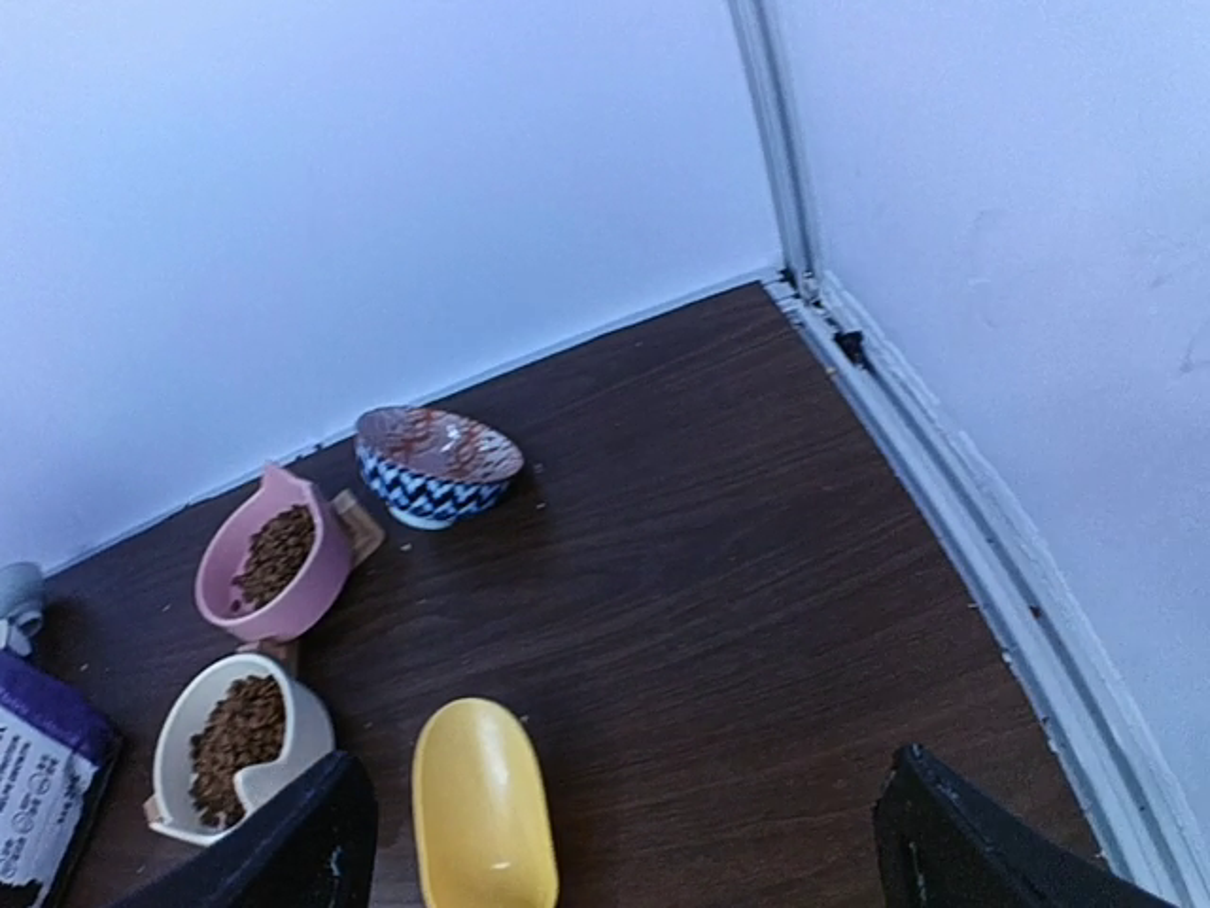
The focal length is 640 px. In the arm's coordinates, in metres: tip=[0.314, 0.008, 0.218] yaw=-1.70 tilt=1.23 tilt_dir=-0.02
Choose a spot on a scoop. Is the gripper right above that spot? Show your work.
Scoop: at (483, 804)
Going straight down, the gripper lands at: (764, 895)
Gap right in the image ≈ -0.115 m
Gap up in the image ≈ 0.042 m
Image right, in the arm's axes = (cos(yaw), sin(yaw)) = (cos(-1.70), sin(-1.70)) = (-0.129, -0.992)
Image up, in the arm's axes = (-sin(yaw), cos(yaw)) = (0.992, -0.129)
Move = gap right * image right + gap up * image up = -0.115 * (-0.129, -0.992) + 0.042 * (0.992, -0.129) = (0.056, 0.109) m
New position = tip + move = (0.314, 0.008) + (0.056, 0.109) = (0.370, 0.117) m
Distance to move = sqrt(0.056^2 + 0.109^2) = 0.123 m
Lined up (within 0.02 m)? 0.123 >= 0.02, so no
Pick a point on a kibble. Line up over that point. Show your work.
Kibble: at (273, 557)
Going straight down, the gripper lands at: (764, 895)
Gap right in the image ≈ -0.316 m
Gap up in the image ≈ 0.218 m
Image right, in the arm's axes = (cos(yaw), sin(yaw)) = (cos(-1.70), sin(-1.70)) = (-0.129, -0.992)
Image up, in the arm's axes = (-sin(yaw), cos(yaw)) = (0.992, -0.129)
Move = gap right * image right + gap up * image up = -0.316 * (-0.129, -0.992) + 0.218 * (0.992, -0.129) = (0.257, 0.285) m
New position = tip + move = (0.314, 0.008) + (0.257, 0.285) = (0.571, 0.293) m
Distance to move = sqrt(0.257^2 + 0.285^2) = 0.384 m
Lined up before moving (within 0.02 m)? 0.384 >= 0.02, so no
